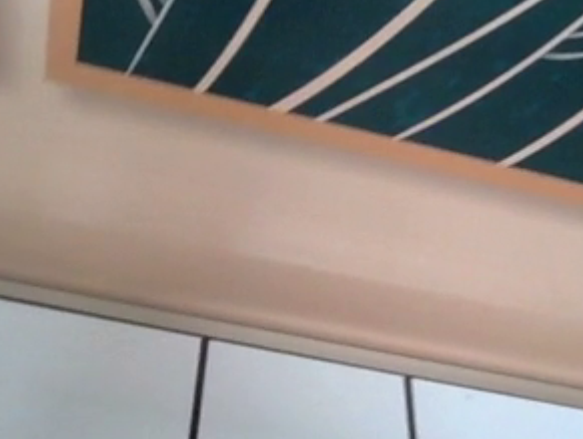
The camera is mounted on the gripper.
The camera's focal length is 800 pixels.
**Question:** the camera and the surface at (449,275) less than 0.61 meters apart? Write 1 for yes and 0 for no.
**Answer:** 1

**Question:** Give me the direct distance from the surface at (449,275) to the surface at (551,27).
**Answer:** 0.126 meters

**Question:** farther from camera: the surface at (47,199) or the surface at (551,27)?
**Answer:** The surface at (47,199)

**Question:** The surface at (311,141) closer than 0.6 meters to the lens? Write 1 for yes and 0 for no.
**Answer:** 1

